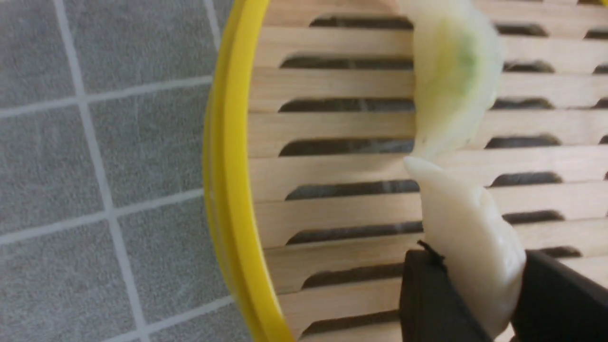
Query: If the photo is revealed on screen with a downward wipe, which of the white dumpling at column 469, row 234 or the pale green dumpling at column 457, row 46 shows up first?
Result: The pale green dumpling
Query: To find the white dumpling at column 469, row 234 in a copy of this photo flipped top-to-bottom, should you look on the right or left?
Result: Right
